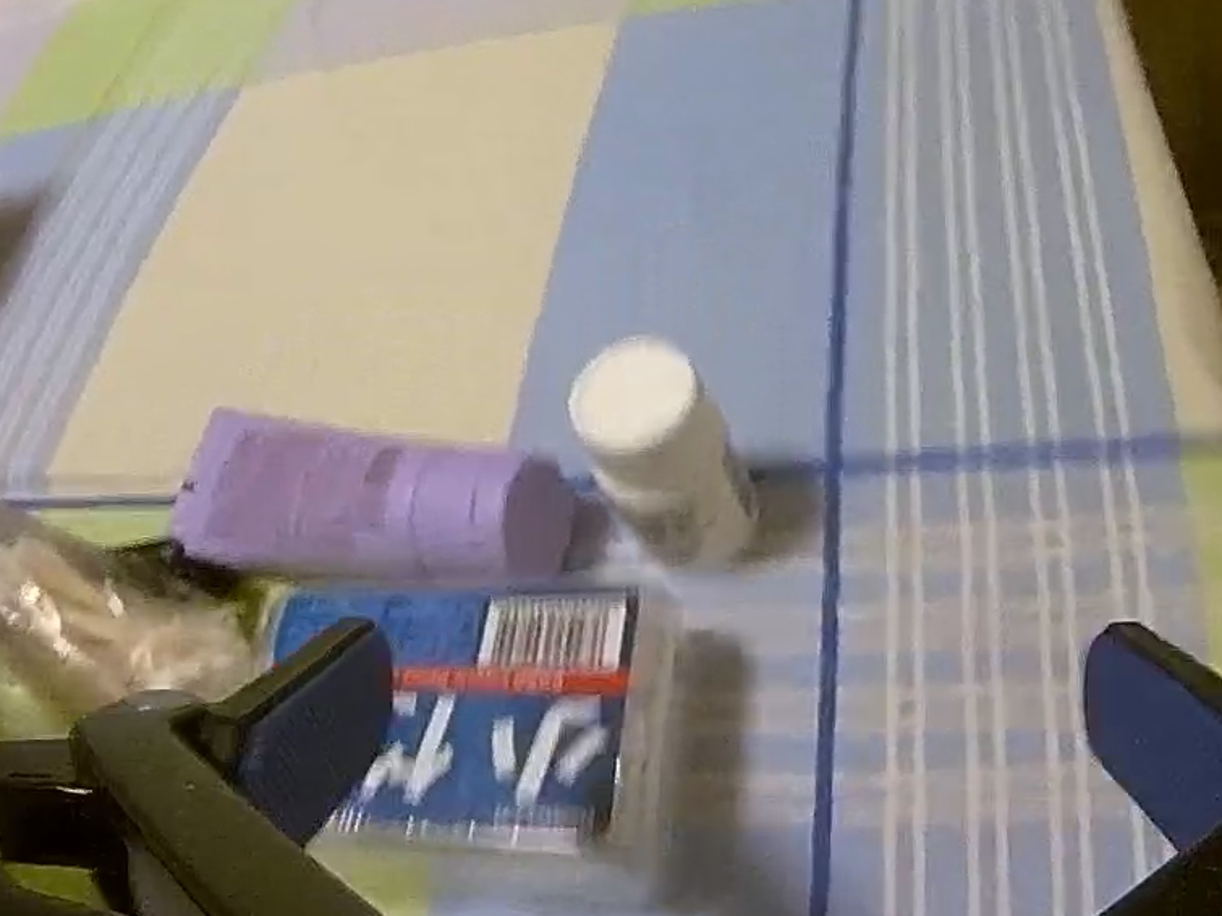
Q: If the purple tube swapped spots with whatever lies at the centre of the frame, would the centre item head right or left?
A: Left.
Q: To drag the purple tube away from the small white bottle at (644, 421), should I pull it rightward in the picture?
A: No.
